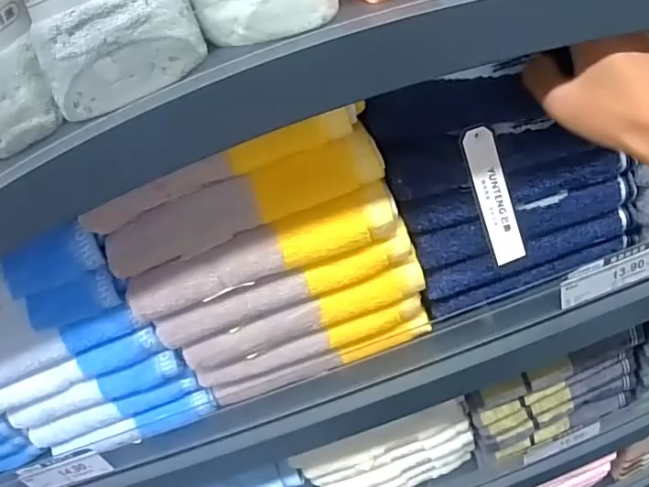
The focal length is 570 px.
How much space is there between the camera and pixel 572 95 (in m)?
0.283

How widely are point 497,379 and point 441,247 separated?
6.58 inches

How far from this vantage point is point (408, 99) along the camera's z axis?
0.353m

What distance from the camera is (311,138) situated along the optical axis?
1.124 ft

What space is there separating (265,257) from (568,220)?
23.2 cm

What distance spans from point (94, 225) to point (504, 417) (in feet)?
1.426

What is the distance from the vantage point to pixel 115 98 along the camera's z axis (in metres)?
0.259

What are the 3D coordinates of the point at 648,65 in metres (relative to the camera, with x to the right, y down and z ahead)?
(0.175, -0.105, 0.267)

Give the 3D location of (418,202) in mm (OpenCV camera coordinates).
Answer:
(64, -28, 382)

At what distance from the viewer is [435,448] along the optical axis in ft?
1.932

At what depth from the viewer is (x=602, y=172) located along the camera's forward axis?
39.0 cm

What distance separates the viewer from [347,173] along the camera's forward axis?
1.168 ft

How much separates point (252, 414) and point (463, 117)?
29.4 cm

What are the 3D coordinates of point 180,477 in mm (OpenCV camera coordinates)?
(-150, 219, 505)

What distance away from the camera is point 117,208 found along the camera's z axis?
347mm

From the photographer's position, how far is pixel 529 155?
14.55 inches
